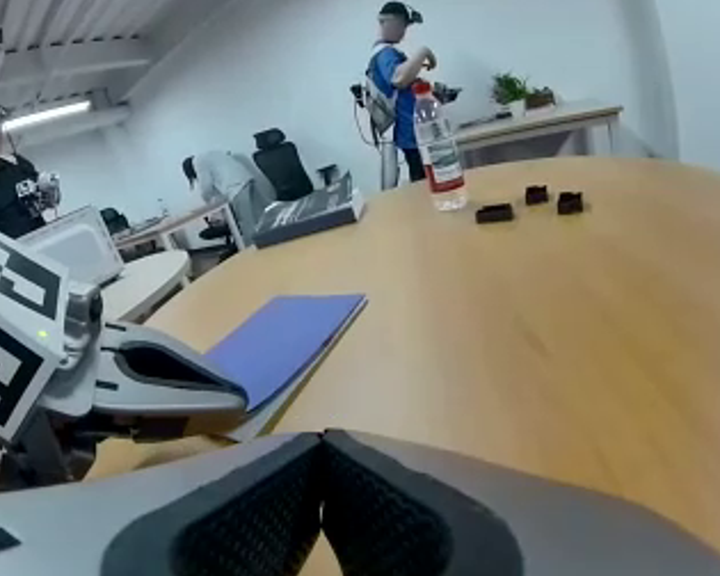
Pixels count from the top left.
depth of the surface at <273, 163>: 10 feet
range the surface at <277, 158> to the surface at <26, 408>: 11 feet
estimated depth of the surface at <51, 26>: 6 feet
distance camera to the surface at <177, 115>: 12 feet
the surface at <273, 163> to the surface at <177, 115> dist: 6 feet
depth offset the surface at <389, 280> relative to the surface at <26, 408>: 1 foot
